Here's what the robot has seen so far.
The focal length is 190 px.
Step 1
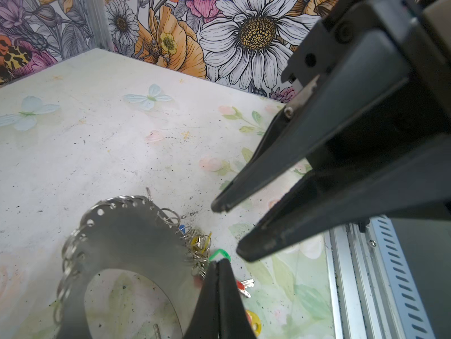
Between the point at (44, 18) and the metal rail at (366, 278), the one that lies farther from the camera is the point at (44, 18).
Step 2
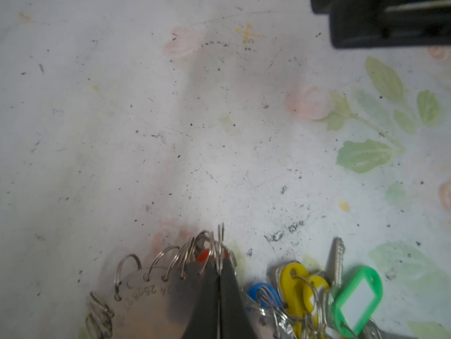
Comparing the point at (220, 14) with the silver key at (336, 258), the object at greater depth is the point at (220, 14).
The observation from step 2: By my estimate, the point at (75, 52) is 16.5 centimeters from the camera.
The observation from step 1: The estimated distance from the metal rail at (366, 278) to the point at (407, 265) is 8.4 centimeters.
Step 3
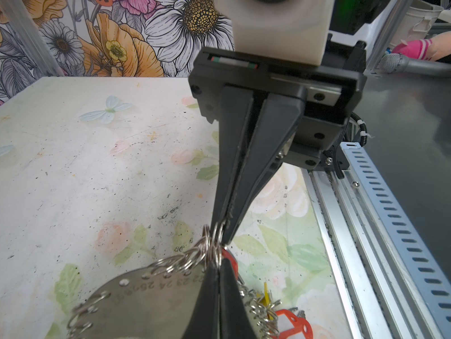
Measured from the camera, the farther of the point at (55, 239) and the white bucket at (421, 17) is the white bucket at (421, 17).
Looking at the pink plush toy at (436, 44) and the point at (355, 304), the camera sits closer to the point at (355, 304).
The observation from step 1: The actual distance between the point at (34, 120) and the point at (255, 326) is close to 49.8 centimeters.
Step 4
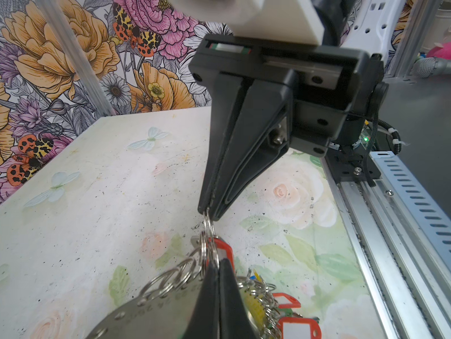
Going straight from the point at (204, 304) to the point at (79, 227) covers 38.4 centimeters.
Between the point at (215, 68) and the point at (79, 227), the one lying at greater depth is the point at (79, 227).
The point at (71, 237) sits 33.2 centimeters from the camera.
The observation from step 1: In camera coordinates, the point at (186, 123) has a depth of 43.0 centimeters.
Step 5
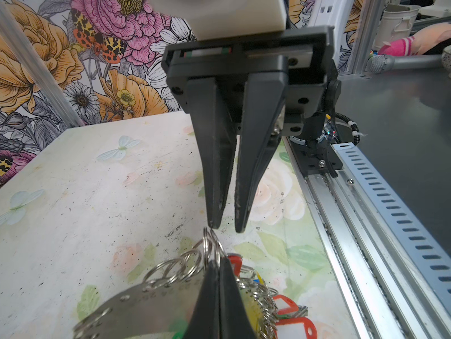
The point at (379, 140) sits 38.4 centimeters from the camera.
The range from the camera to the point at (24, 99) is 56.7 centimeters.
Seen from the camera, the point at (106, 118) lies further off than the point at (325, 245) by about 46.8 centimeters.
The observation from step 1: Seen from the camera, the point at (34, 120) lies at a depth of 35.5 centimeters.
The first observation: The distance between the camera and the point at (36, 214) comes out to 25.3 centimeters.
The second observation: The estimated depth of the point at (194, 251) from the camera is 12.8 centimeters.
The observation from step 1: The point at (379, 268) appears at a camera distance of 29.5 centimeters.
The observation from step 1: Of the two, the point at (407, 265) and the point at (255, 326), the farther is the point at (407, 265).
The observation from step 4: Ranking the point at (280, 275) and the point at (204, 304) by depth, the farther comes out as the point at (280, 275).
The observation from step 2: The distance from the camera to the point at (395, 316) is 13.6 centimeters.
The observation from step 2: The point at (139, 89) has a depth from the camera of 16.1 centimeters.
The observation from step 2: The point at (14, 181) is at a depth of 13.4 centimeters.
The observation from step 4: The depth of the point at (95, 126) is 65.2 centimeters.
